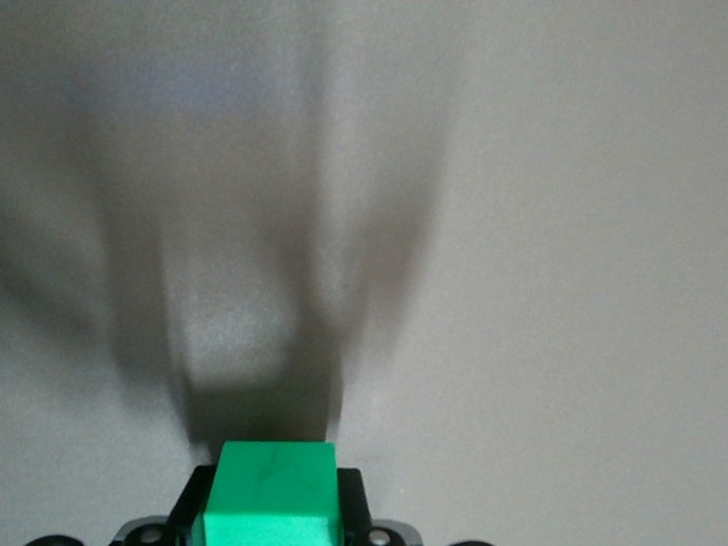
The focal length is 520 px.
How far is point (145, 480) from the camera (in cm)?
17.4
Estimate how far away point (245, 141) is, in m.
0.13
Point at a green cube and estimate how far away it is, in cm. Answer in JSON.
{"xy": [273, 528], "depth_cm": 12.8}
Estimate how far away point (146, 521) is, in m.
0.13
